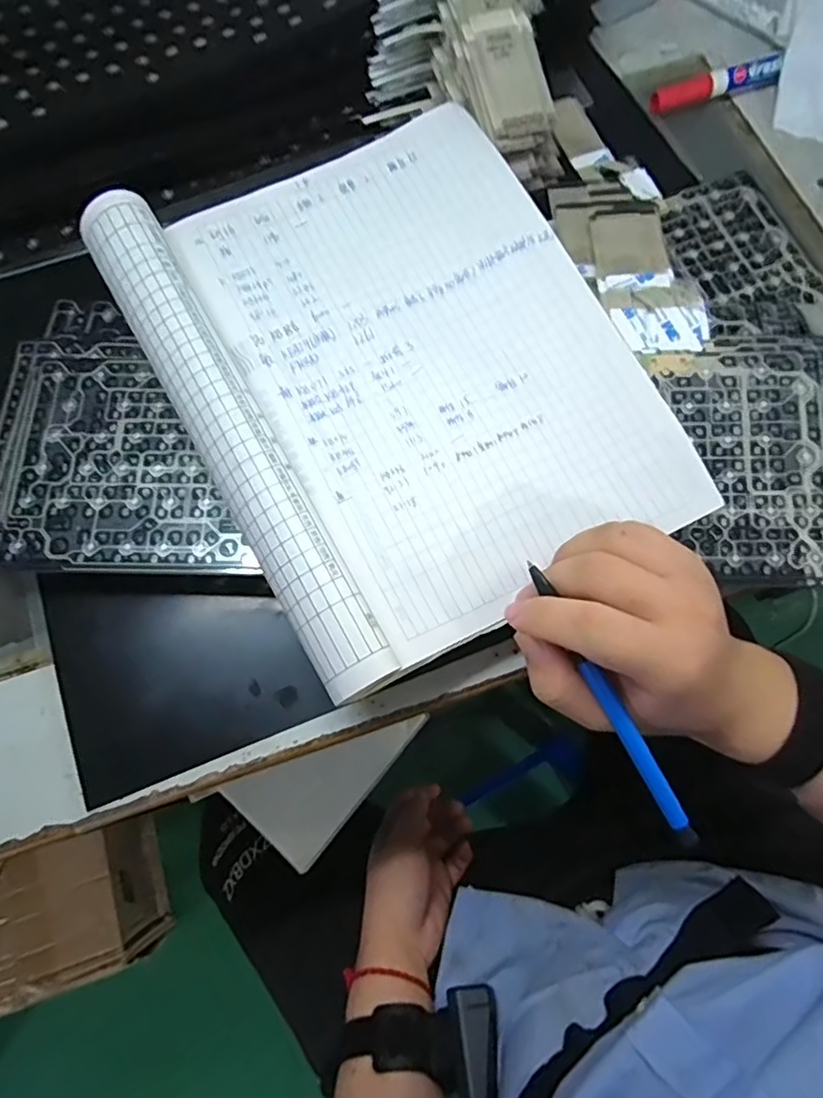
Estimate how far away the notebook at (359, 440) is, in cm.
31.1
